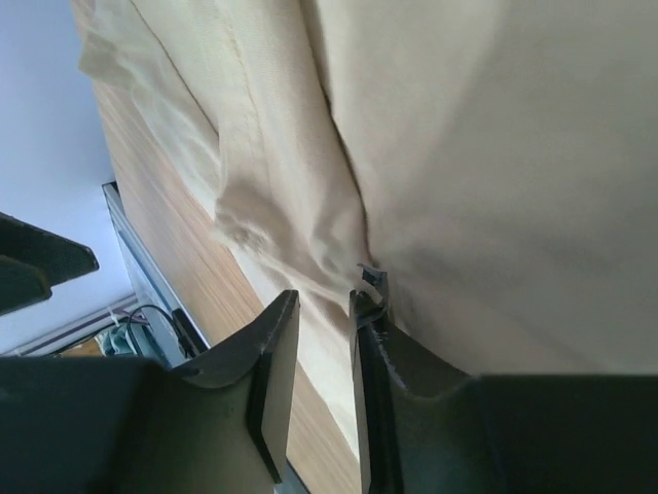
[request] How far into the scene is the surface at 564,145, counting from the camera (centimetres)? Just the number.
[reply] 8.2
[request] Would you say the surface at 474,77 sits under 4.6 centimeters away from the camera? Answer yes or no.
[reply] no
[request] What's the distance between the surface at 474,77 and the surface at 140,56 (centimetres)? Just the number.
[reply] 18.9
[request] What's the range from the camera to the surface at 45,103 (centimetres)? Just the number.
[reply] 42.5
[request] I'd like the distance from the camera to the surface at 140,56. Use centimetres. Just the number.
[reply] 21.0
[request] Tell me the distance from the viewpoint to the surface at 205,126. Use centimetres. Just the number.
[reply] 19.0
